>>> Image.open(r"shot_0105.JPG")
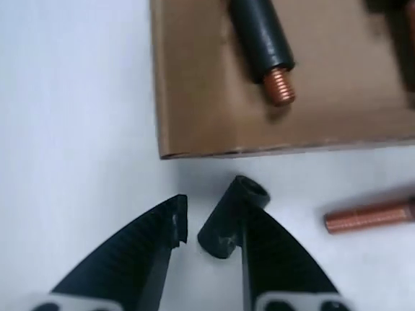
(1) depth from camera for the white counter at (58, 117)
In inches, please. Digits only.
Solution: 8.9
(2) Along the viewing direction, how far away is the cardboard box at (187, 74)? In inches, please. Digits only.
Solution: 4.7
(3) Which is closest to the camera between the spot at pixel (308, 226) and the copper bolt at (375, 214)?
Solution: copper bolt at (375, 214)
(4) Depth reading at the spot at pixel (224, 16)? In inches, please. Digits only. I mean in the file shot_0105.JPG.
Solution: 5.8
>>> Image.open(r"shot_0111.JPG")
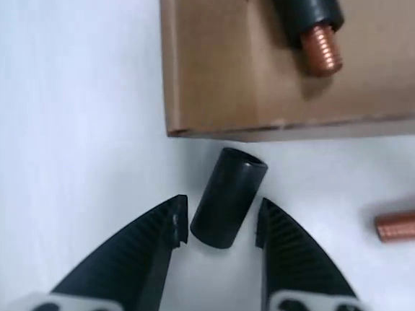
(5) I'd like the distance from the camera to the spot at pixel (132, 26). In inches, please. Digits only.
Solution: 6.2
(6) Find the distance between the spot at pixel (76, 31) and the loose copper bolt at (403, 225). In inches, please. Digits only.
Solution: 6.9
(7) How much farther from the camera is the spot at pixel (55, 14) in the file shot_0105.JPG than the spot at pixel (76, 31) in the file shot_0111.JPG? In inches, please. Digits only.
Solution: 1.8
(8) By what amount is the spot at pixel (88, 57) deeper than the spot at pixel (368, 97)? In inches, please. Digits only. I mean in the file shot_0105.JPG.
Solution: 3.3
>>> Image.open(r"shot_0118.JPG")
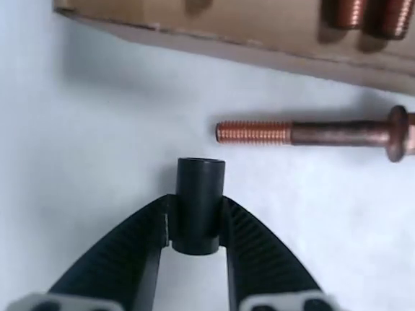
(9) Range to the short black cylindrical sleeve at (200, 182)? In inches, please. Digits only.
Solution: 4.9
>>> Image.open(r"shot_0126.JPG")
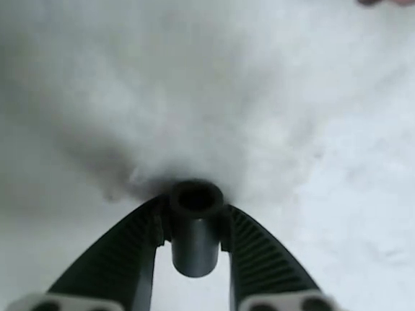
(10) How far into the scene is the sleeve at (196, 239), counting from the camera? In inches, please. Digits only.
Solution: 4.9
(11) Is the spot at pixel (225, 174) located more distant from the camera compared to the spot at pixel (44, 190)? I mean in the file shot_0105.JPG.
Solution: No.
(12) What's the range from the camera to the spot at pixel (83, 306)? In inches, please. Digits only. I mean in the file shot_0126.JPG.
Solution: 2.9
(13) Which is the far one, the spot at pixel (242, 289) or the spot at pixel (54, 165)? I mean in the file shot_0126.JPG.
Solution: spot at pixel (54, 165)
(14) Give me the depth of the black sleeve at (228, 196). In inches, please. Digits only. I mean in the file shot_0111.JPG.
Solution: 4.5
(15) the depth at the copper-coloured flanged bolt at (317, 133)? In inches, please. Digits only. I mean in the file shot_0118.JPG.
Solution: 4.8
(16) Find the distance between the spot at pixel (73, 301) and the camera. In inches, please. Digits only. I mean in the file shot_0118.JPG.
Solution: 3.0
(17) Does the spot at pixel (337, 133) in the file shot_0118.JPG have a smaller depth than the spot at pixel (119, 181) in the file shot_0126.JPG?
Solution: Yes.
